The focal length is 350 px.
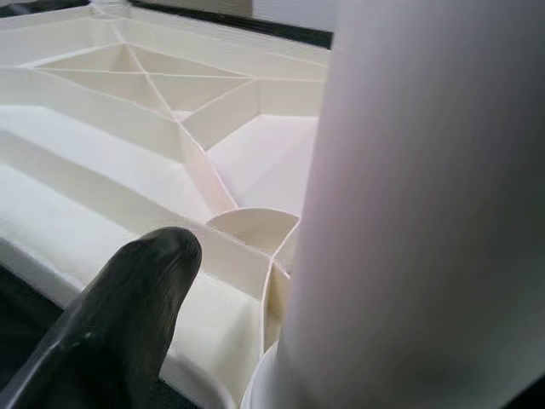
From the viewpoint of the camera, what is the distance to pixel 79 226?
16.5cm

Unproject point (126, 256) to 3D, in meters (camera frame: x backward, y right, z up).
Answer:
(-0.072, -0.031, -0.012)

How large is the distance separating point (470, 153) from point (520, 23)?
0.052 feet

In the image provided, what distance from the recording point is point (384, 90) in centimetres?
4.7

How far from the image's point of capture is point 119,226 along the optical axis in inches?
6.34

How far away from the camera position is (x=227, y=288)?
0.447ft

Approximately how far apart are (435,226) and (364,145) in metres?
0.017

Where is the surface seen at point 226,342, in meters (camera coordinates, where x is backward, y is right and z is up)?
(-0.121, -0.016, -0.050)

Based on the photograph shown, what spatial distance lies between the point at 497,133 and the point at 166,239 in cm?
6.8

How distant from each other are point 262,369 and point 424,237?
2.62 inches

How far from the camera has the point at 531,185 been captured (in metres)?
0.045

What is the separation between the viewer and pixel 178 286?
0.078 m

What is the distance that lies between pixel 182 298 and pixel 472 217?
0.066 metres

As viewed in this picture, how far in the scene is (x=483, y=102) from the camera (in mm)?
44

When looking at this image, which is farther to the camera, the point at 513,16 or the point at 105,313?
the point at 105,313

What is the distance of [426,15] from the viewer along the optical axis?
0.043 meters

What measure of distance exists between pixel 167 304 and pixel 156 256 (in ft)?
0.034

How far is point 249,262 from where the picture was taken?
0.133 m

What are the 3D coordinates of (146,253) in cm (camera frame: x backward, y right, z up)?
(-7.3, -2.7, -1.1)
